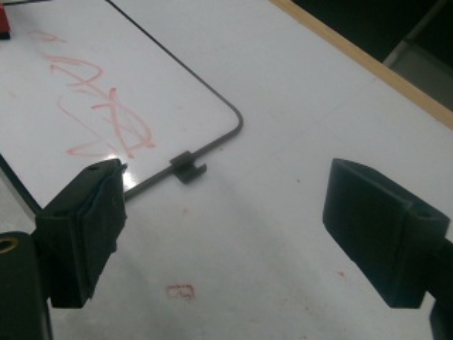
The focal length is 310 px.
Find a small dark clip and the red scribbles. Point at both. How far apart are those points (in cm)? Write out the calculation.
Small dark clip: pixel (187, 169), depth ≈ 19.7 cm
Red scribbles: pixel (102, 109), depth ≈ 20.9 cm
Difference across the image ≈ 7.1 cm
Depth difference = 20.9 - 19.7 = 1.2 cm
Total distance = √(difference across the image² + depth difference²) = √(7.1² + 1.2²) = 7.2 cm
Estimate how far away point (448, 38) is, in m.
1.260
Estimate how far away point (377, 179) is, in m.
0.080
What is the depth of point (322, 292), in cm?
17.5
